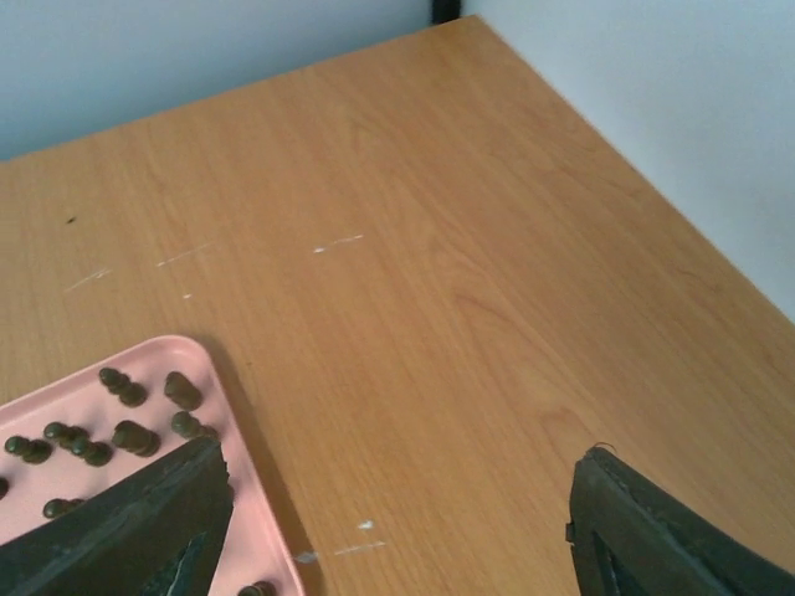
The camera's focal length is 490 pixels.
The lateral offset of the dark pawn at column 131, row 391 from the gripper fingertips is 18 centimeters to the left.
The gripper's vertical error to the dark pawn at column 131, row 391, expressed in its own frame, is 12 centimeters down.
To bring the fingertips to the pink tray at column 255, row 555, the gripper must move 9 centimeters to the left, 19 centimeters down and 12 centimeters forward.
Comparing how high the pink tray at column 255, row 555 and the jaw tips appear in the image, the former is lower.
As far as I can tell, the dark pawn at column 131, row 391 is 31 centimeters from the camera.
